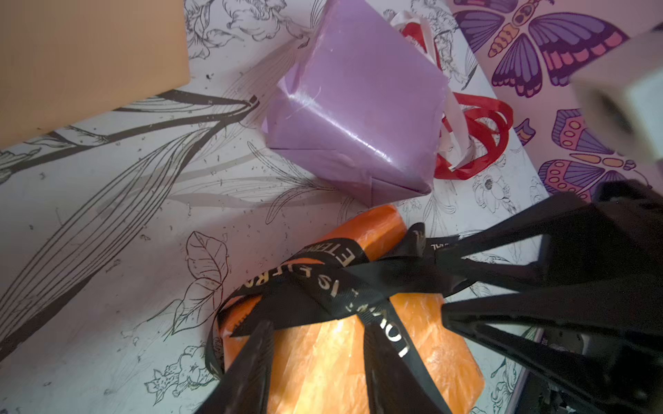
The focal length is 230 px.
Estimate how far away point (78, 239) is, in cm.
14.9
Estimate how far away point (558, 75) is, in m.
0.406
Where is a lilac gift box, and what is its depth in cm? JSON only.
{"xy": [353, 121], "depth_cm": 16.7}
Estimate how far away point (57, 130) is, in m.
0.155
